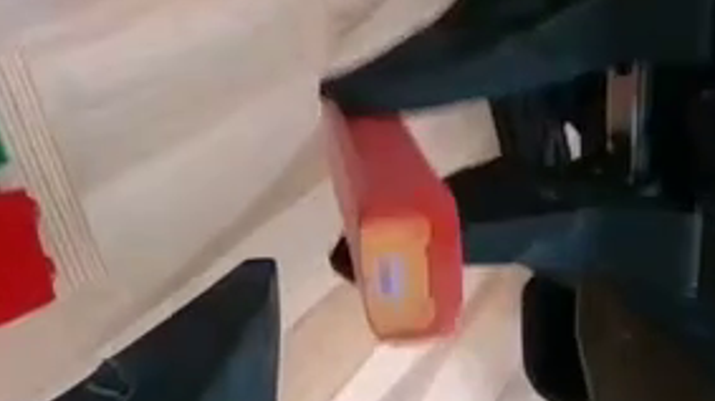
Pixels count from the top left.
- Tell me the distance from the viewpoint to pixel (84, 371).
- 26.1 cm, roughly.
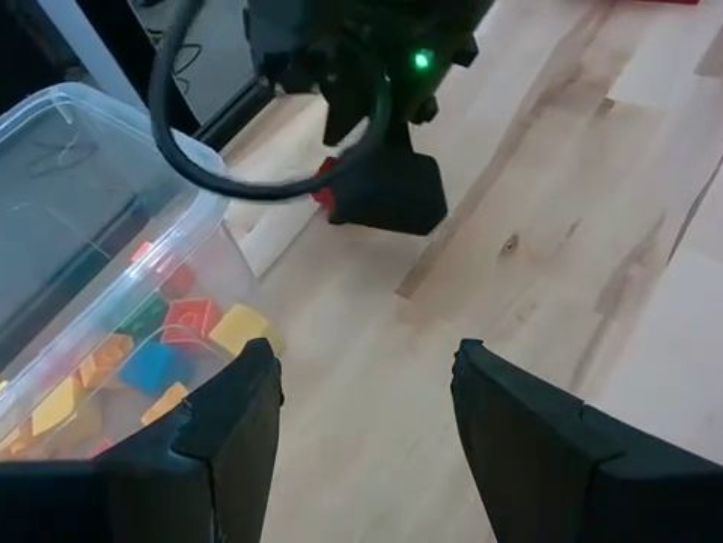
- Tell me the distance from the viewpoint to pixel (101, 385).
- 23.5 cm, roughly.
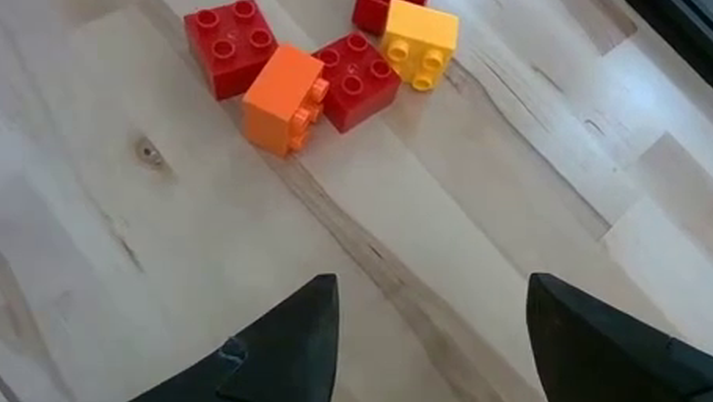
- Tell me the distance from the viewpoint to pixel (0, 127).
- 20.9 cm, roughly.
